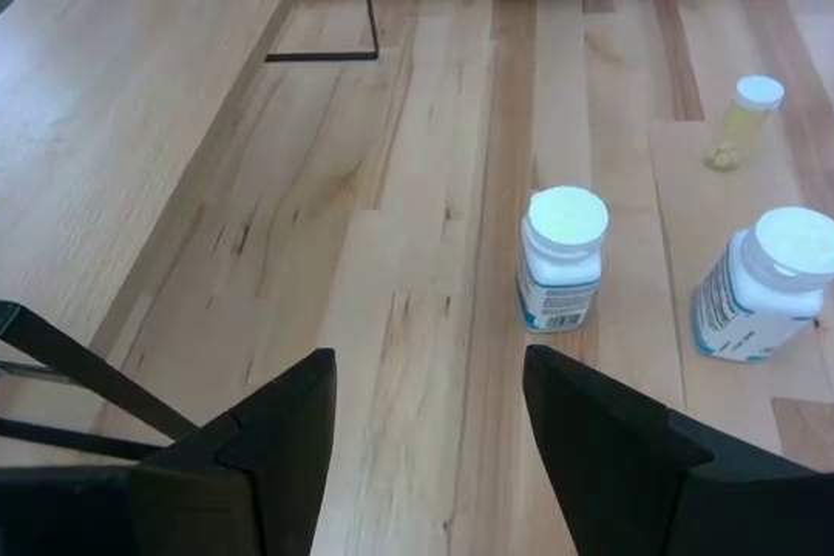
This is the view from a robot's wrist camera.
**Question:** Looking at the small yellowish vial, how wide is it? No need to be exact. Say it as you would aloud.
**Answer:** two centimetres

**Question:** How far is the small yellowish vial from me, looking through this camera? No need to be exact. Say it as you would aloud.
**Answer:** thirty-one centimetres

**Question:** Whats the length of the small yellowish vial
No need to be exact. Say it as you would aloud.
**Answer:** seven centimetres

